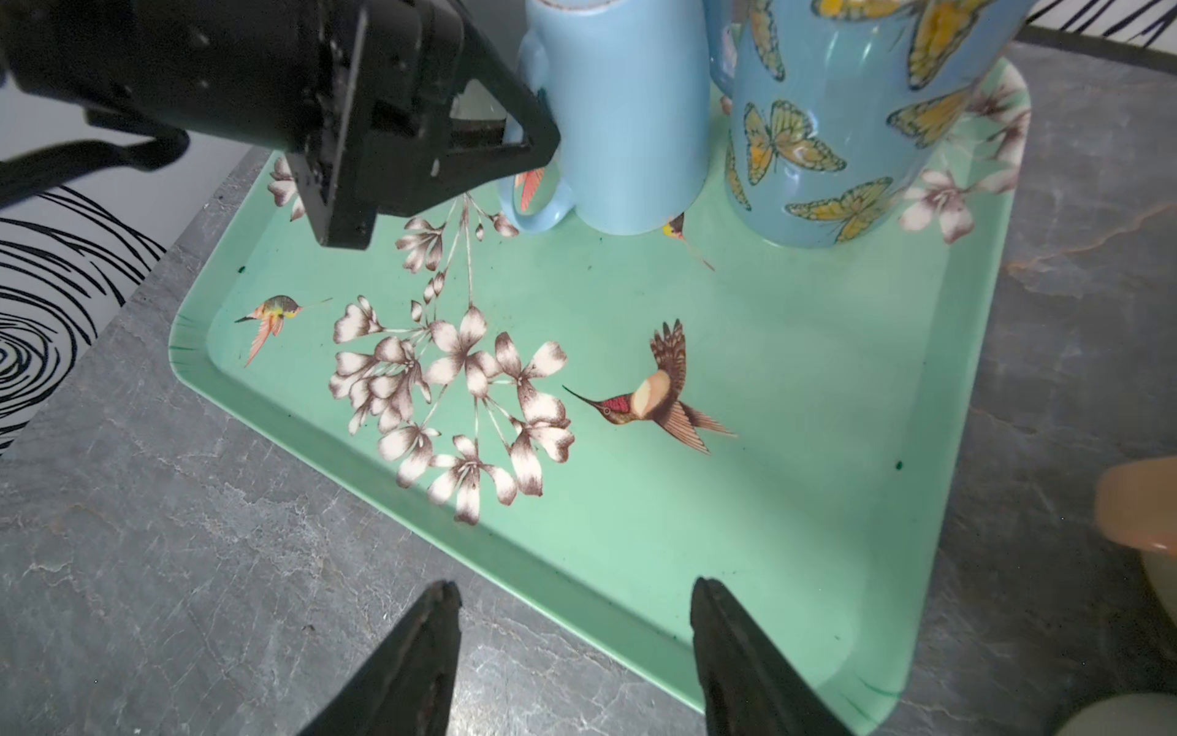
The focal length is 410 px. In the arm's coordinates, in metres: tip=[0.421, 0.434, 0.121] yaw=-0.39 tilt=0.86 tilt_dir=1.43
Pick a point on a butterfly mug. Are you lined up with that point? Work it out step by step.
Butterfly mug: at (822, 108)
Spot straight below the gripper: (632, 566)
Offset right in the image ≈ 0.084 m
Offset up in the image ≈ 0.138 m
Image right, in the arm's axes = (cos(yaw), sin(yaw)) = (cos(-0.39), sin(-0.39)) = (0.925, -0.380)
Image up, in the arm's axes = (-sin(yaw), cos(yaw)) = (0.380, 0.925)
Move = offset right · image right + offset up · image up = 0.084 · (0.925, -0.380) + 0.138 · (0.380, 0.925) = (0.130, 0.096) m
Target = tip + move = (0.421, 0.434) + (0.130, 0.096) = (0.551, 0.530) m
Length of the move = √(0.130² + 0.096²) = 0.162 m
Lined up (within 0.02 m)? 0.162 ≥ 0.02, so no
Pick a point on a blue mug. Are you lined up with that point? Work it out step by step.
Blue mug: at (630, 127)
Spot straight below the gripper: (632, 566)
Offset right in the image ≈ 0.018 m
Offset up in the image ≈ 0.167 m
Image right, in the arm's axes = (cos(yaw), sin(yaw)) = (cos(-0.39), sin(-0.39)) = (0.925, -0.380)
Image up, in the arm's axes = (-sin(yaw), cos(yaw)) = (0.380, 0.925)
Move = offset right · image right + offset up · image up = 0.018 · (0.925, -0.380) + 0.167 · (0.380, 0.925) = (0.080, 0.148) m
Target = tip + move = (0.421, 0.434) + (0.080, 0.148) = (0.501, 0.582) m
Length of the move = √(0.080² + 0.148²) = 0.168 m
Lined up (within 0.02 m)? 0.168 ≥ 0.02, so no
